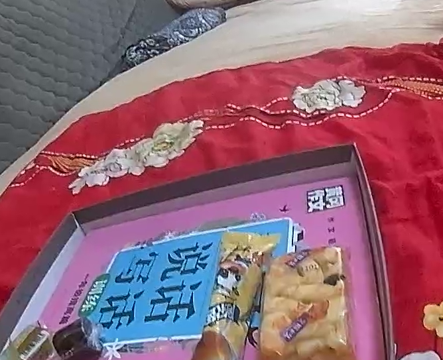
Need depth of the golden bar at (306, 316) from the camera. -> 188 millimetres
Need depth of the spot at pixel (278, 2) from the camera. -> 1529 millimetres
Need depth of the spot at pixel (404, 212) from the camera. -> 274 millimetres
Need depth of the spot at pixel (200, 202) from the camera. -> 386 millimetres
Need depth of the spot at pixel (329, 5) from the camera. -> 1141 millimetres
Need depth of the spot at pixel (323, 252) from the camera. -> 225 millimetres
